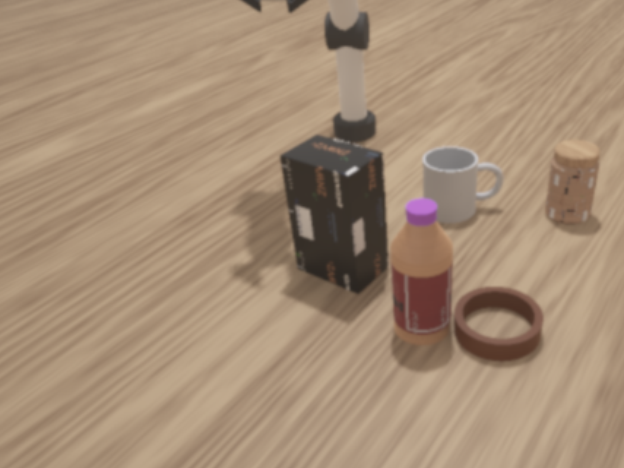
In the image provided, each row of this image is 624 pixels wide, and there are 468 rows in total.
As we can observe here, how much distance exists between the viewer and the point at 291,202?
71.0 centimetres

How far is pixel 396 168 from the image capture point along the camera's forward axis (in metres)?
0.967

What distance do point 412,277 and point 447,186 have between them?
246mm

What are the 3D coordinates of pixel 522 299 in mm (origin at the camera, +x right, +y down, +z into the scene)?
(230, 71, 635)

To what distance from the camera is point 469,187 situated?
0.796 m

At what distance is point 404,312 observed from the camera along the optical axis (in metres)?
0.615

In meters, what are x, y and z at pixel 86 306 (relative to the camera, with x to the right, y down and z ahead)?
(-0.264, 0.087, 0.755)

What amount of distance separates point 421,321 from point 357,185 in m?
0.159

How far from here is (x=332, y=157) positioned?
0.665 m

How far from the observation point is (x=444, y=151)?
83.8 cm

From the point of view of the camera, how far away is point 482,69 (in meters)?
1.318

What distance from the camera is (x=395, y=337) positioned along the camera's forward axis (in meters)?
0.644

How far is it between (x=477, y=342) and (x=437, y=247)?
110 mm

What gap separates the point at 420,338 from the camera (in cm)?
62.4

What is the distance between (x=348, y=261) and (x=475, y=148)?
42.4 centimetres

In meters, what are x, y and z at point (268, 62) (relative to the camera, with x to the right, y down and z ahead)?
(-0.099, -0.410, 1.487)
